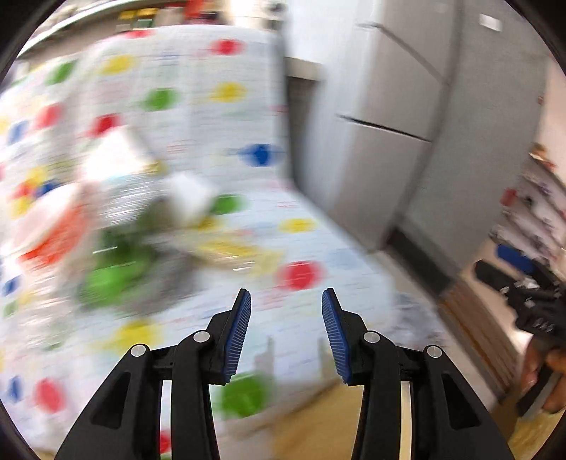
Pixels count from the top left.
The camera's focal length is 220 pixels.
[INFO] the polka-dot cloth at (297, 198) camera depth: 39.5 cm
[INFO] the point at (334, 136) observed depth: 50.3 cm
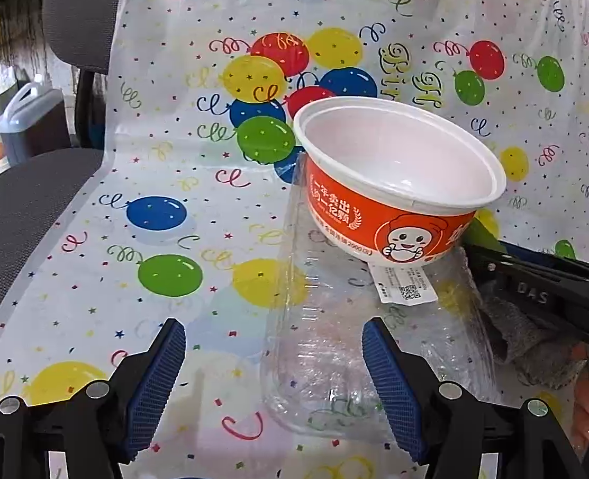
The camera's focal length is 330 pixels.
[INFO] the jug at (30, 120) camera depth: 54.0 cm
[INFO] the point at (342, 435) observed depth: 13.7 cm
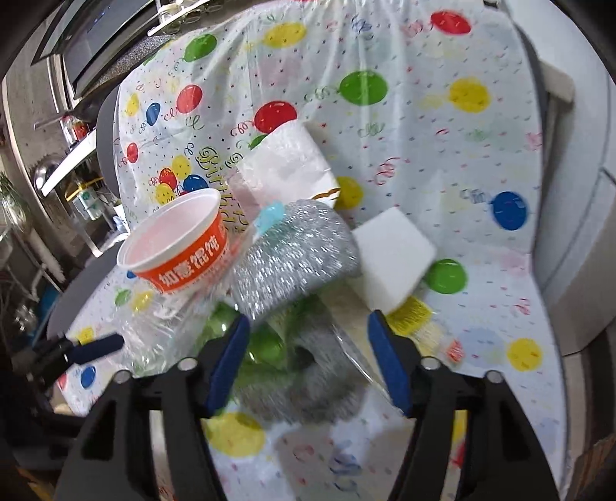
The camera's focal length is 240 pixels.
[INFO] the white sponge at (392, 258) camera depth: 19.3 cm
[INFO] the silver scourer at (292, 251) observed depth: 15.4 cm
